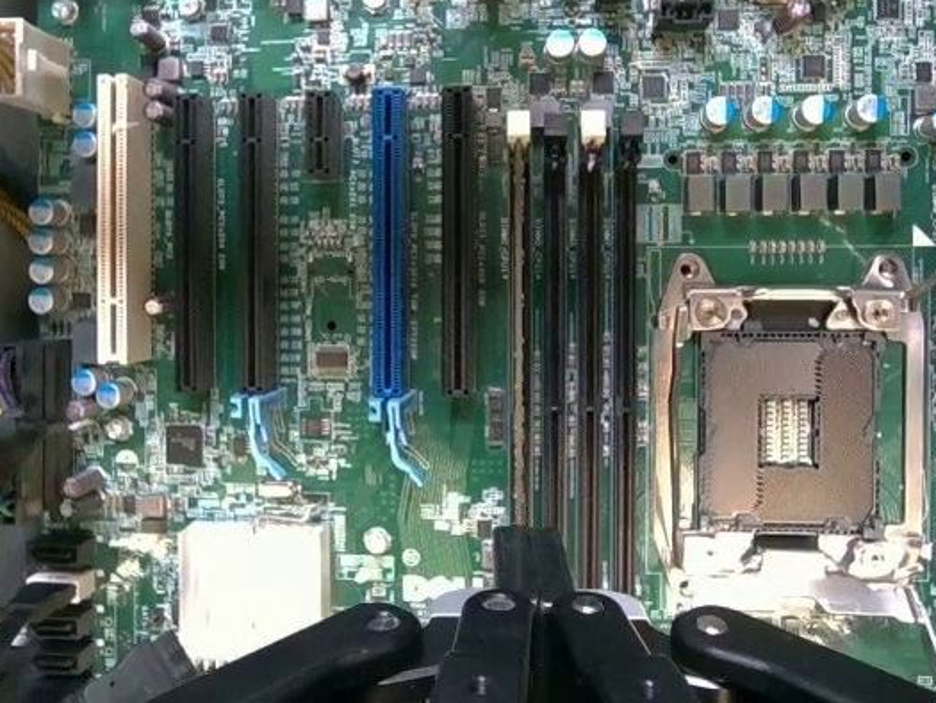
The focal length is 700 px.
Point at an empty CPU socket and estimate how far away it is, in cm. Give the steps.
Position in the image: (790, 425)
Opposite edges: (787, 527), (790, 334)
Apparent size = √((790 - 787)² + (527 - 334)²) = 193 px
True size ≈ 5.6 cm
Depth = focal length × true size / apparent size = 700 × 5.6 / 193 = 20.3 cm
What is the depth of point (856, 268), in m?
0.202
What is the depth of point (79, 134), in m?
0.213
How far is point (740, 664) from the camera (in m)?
0.094
